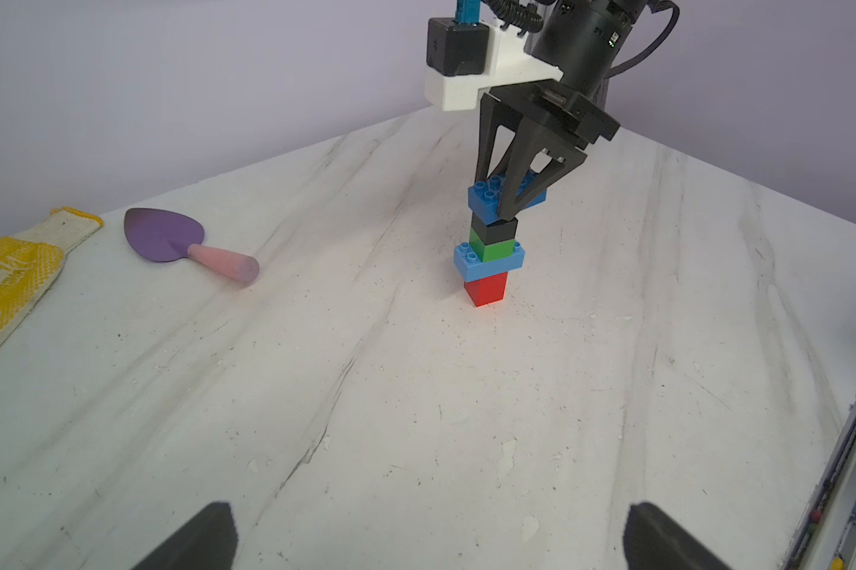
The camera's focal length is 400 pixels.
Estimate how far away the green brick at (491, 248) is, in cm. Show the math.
True size ≈ 4.1 cm
Edge pixels: (469, 243), (511, 254)
Size in pixels = √((511 − 469)² + (254 − 243)²) = 43 px
Distance = focal length × true size / size in pixels = 400 × 4.1 / 43 = 38.1 cm
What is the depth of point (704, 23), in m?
0.637
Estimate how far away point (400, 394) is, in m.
0.350
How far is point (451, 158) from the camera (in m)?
0.640
